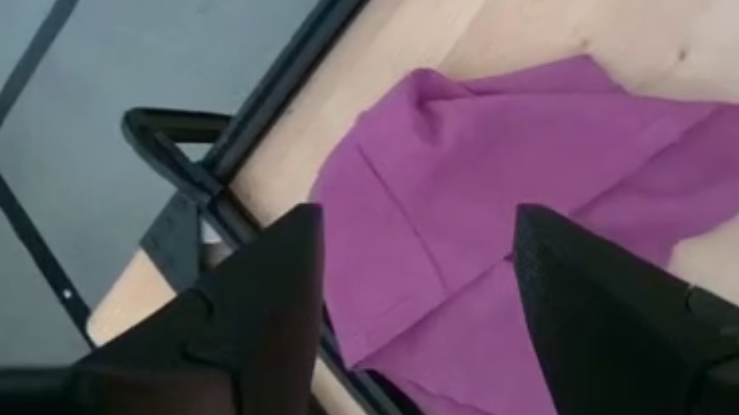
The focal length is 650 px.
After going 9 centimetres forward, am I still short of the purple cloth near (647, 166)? yep
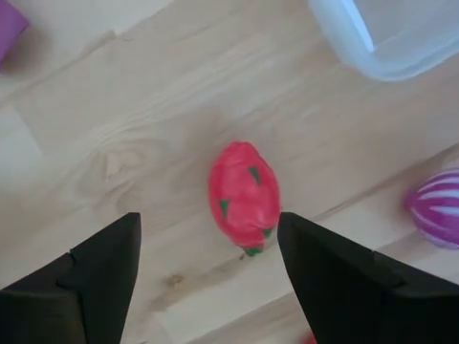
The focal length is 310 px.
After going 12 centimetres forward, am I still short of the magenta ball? nope
